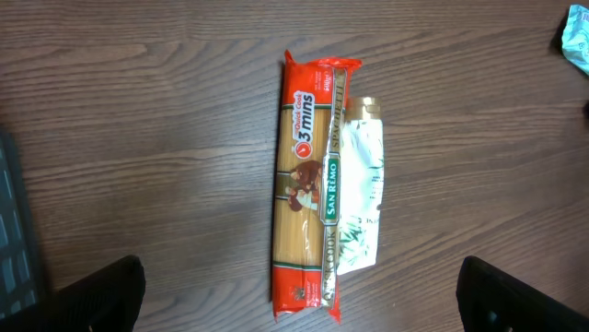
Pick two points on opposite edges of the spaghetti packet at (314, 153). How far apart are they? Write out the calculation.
True size: about 28.6 cm
Opposite edges: (301, 308), (323, 58)
Size in pixels = sqrt((323 - 301)^2 + (308 - 58)^2) = 251 px
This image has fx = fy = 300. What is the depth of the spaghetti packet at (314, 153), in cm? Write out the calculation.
Depth = focal length * true size / size in pixels = 300 * 28.6 / 251 = 34.2 cm
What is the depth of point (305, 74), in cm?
33.6
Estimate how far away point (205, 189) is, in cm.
34.6
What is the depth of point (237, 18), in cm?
35.4
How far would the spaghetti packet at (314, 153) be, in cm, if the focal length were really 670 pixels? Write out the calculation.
Depth = focal length * true size / size in pixels = 670 * 28.6 / 251 = 76.3 cm
